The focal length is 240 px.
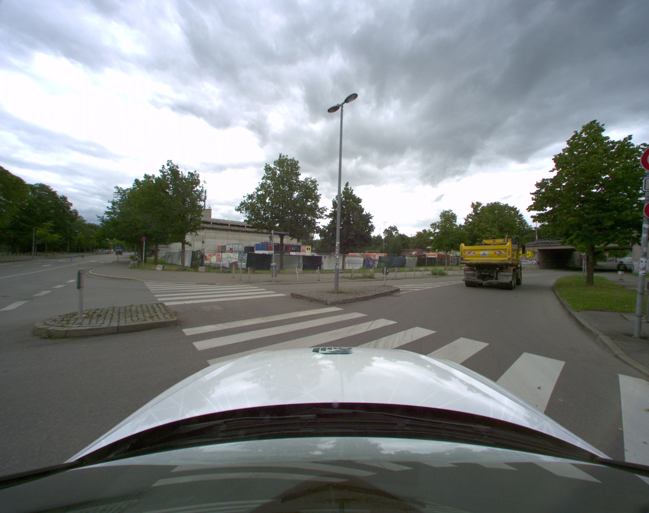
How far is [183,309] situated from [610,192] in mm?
20007

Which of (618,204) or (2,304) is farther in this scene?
(618,204)

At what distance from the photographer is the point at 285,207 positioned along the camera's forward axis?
21159mm

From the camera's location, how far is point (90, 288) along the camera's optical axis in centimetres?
1123

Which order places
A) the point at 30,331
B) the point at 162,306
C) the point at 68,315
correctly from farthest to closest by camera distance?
the point at 162,306 → the point at 68,315 → the point at 30,331

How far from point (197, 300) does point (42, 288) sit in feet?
27.9

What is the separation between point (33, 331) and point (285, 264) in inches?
931

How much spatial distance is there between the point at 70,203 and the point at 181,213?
67.7m

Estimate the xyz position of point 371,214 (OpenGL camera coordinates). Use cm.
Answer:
(496, 468, -2833)

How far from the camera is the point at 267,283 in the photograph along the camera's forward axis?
14419mm

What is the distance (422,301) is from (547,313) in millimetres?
3630

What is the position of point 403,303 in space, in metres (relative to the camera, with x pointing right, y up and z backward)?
(2.75, -1.76, -8.98)

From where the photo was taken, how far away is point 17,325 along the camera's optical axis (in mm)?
5315

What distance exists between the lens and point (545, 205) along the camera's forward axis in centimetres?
1522

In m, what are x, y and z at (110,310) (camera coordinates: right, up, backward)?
(-5.55, -1.38, -6.17)

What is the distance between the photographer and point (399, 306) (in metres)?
8.16

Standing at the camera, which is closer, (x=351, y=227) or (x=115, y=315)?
(x=115, y=315)

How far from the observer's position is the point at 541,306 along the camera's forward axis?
875 centimetres

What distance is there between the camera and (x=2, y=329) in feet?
16.4

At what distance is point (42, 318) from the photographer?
593 cm

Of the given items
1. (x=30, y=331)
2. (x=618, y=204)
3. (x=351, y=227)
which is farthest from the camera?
(x=351, y=227)

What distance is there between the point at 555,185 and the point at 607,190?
207 centimetres

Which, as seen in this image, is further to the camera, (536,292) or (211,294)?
(536,292)
